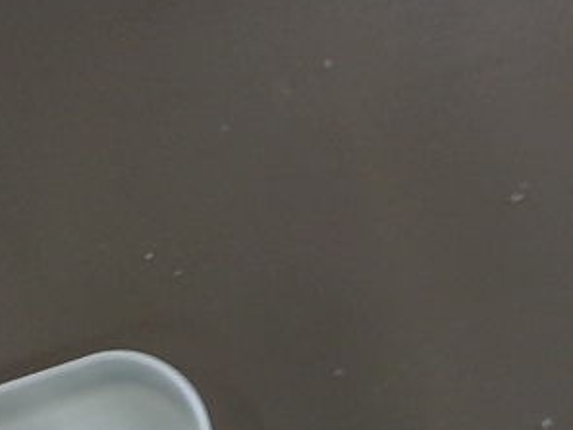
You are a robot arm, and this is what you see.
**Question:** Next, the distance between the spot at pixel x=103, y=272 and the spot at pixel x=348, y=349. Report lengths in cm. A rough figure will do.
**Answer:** Around 10 cm.

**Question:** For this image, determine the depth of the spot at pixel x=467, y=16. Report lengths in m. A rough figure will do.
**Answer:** Around 0.32 m.

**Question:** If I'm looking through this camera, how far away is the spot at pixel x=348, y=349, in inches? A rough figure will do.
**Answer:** Around 12 in.

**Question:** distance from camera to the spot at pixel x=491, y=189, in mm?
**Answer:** Around 314 mm.

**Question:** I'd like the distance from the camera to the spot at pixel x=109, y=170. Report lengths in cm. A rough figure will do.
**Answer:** Around 34 cm.

